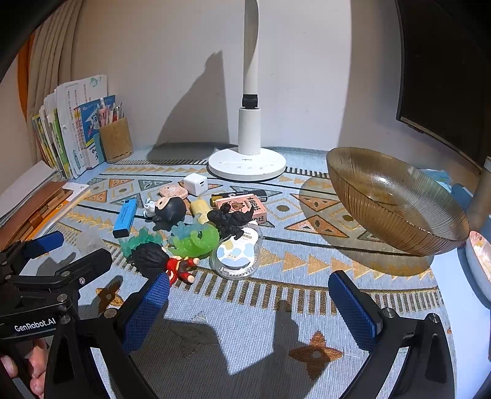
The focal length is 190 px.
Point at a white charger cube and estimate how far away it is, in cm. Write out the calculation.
Location: (195, 183)
Edges: (183, 184), (207, 184)
Apparent size = 207 − 183 = 24 px
True size ≈ 3.8 cm
Depth = focal length × true size / apparent size = 190 × 3.8 / 24 = 30.1 cm
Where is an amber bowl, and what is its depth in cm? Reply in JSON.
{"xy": [399, 204], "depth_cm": 27.8}
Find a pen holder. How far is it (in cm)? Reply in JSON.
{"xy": [115, 135], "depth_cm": 40.2}
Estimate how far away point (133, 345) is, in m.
0.056
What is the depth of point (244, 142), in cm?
37.4
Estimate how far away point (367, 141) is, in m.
0.372
